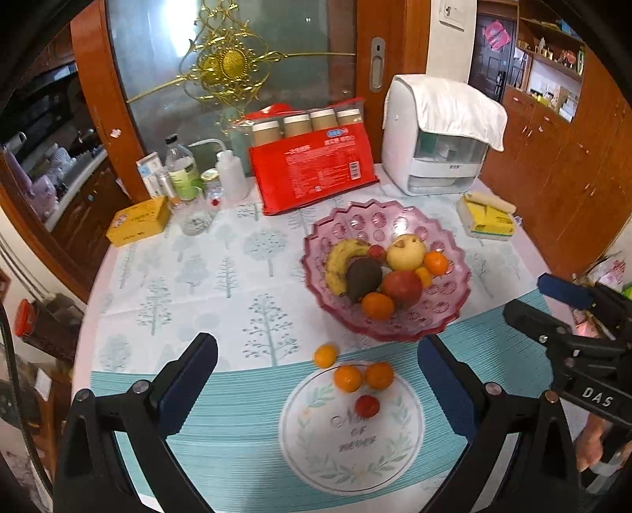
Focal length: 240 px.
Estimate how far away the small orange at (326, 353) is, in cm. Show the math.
Physical size ≈ 3.8 cm
Edge pixels: (315, 365), (335, 346)
Size in pixels = √((335 - 315)² + (365 - 346)²) = 28 px
Depth = focal length × physical size / size in pixels = 240 × 3.8 / 28 = 32.6 cm
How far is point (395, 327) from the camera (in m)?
0.32
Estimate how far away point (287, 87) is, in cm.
48.2
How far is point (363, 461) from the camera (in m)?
0.25
